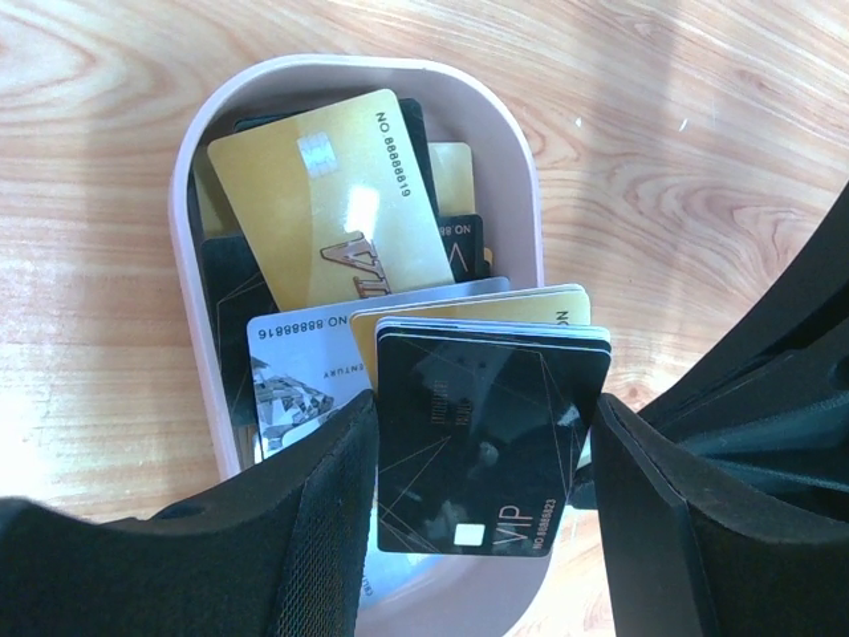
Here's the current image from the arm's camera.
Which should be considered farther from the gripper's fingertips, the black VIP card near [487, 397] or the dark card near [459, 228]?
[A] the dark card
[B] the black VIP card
A
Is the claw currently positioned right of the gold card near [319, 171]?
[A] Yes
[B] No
A
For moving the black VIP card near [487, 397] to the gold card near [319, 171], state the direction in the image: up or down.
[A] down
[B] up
B
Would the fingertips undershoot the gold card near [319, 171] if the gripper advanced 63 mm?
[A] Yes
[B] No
B
